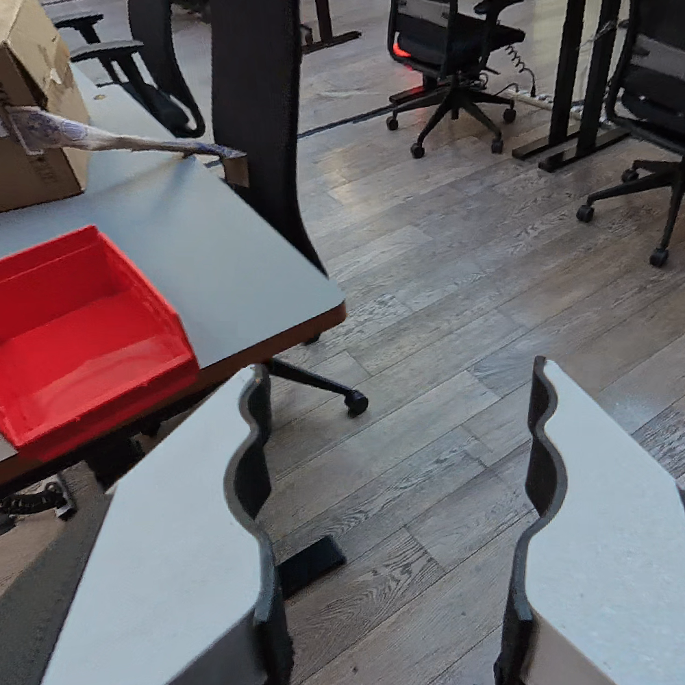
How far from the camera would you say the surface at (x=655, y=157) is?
262.9 cm.

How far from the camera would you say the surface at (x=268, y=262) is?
89.6 cm.

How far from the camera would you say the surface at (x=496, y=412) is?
157.8 cm.

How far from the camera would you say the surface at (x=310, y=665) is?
111.9 cm.

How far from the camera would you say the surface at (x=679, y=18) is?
171.8 cm.

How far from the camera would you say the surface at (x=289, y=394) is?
175.5 cm.

